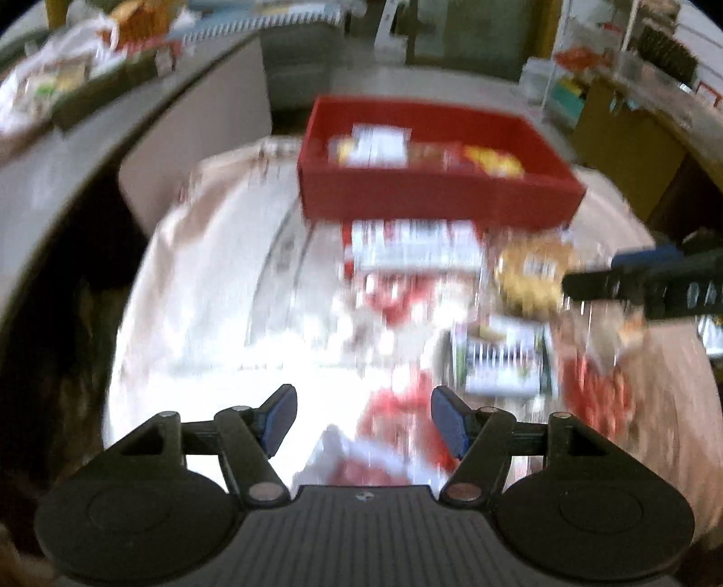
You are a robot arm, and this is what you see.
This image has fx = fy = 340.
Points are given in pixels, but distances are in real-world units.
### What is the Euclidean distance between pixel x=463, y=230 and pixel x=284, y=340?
approximately 19.2cm

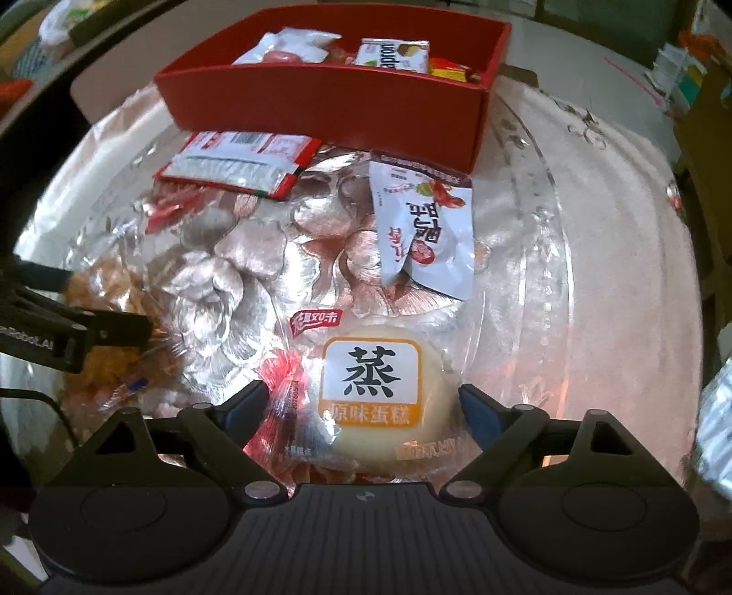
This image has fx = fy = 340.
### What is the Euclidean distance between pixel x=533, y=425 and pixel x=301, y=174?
approximately 20.7cm

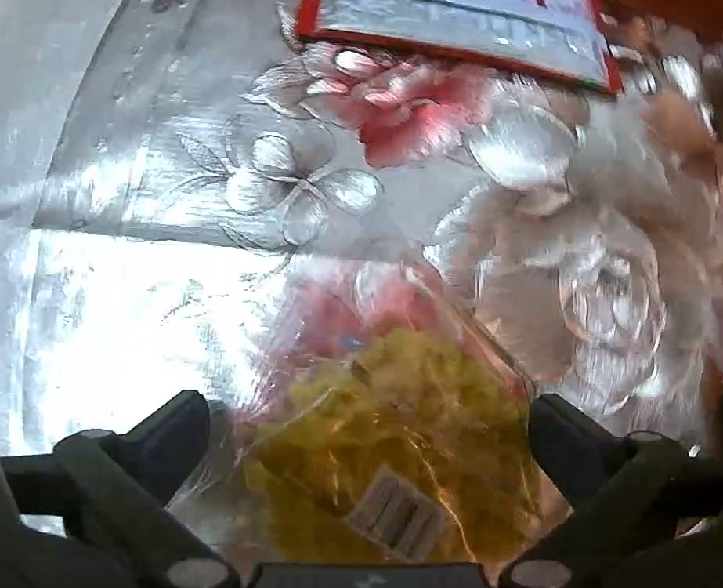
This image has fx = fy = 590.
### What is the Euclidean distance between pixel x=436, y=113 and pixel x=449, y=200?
approximately 3.5cm

